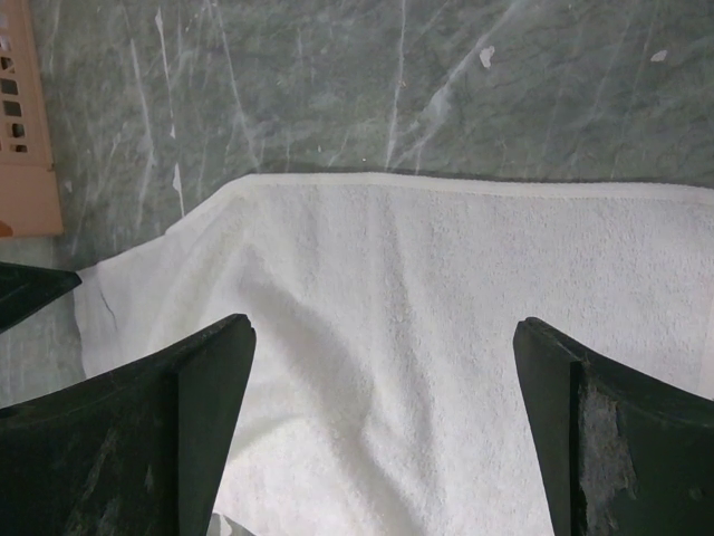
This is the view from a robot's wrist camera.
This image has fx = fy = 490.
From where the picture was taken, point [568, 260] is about 21.9 cm away.
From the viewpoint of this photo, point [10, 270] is 44.4 cm away.
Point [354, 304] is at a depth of 29.7 cm.
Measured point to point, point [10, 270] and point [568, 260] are 45.7 cm apart.
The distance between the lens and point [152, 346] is 42.9 cm.
